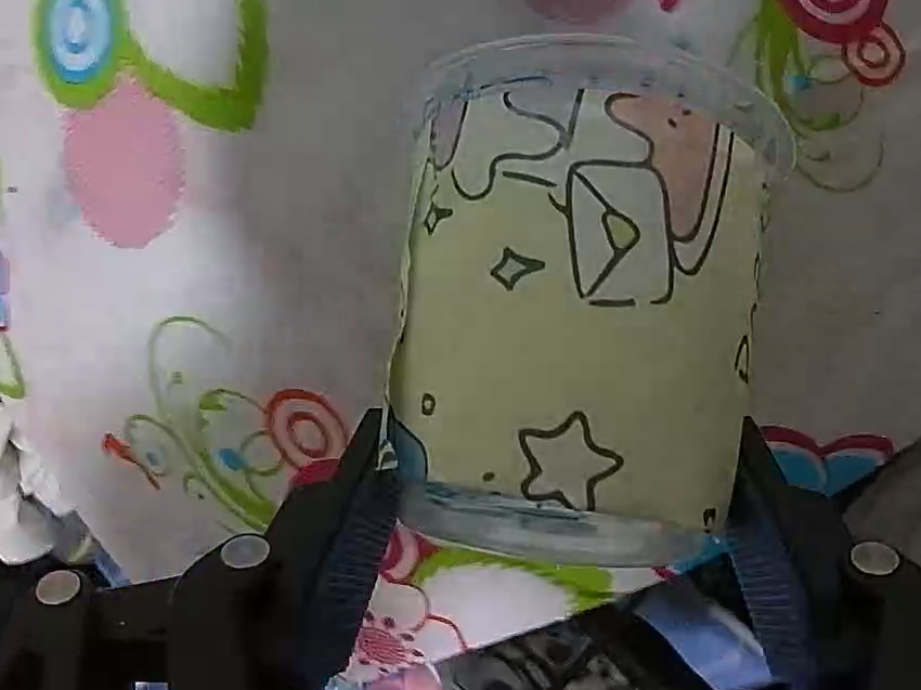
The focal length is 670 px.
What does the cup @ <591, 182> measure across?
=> 5.4 cm
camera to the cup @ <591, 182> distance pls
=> 9.2 cm
